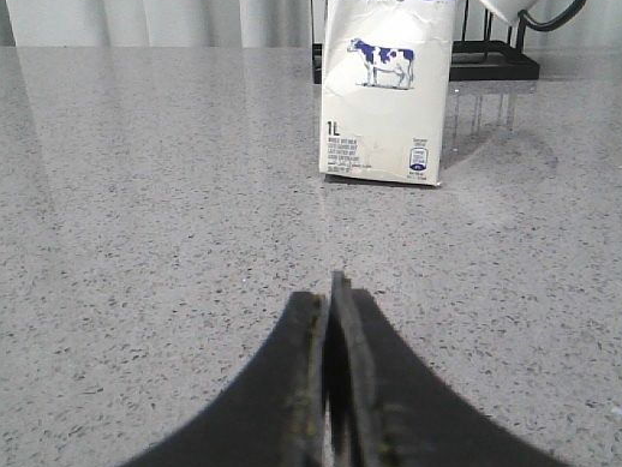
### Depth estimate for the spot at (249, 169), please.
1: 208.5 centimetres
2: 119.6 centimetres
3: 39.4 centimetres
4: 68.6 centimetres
3

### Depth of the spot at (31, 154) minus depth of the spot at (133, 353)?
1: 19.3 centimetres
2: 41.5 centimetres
1

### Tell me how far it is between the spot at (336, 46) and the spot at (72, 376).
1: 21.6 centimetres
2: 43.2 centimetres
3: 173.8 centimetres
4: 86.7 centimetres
1

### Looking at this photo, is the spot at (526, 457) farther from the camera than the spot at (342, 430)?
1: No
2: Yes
1

